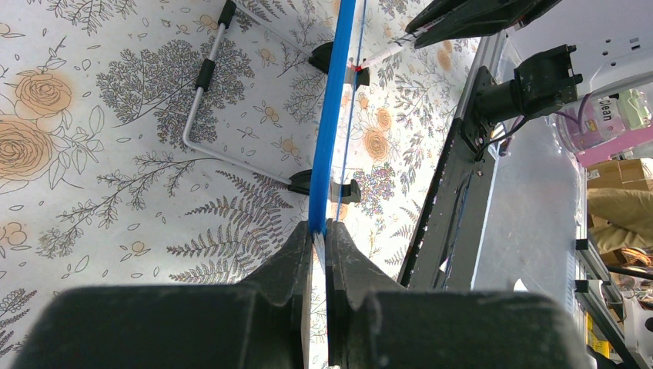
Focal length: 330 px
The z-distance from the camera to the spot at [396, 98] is 45 cm.
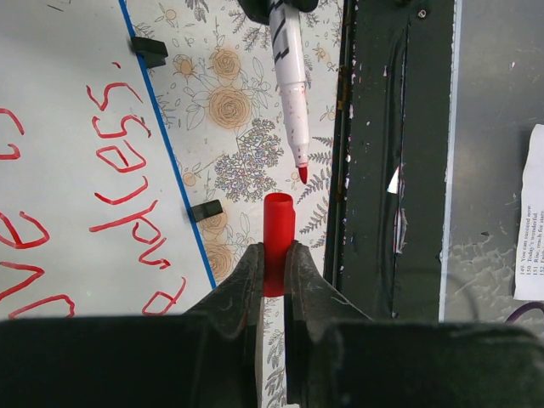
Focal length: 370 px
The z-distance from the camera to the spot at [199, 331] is 4 cm.
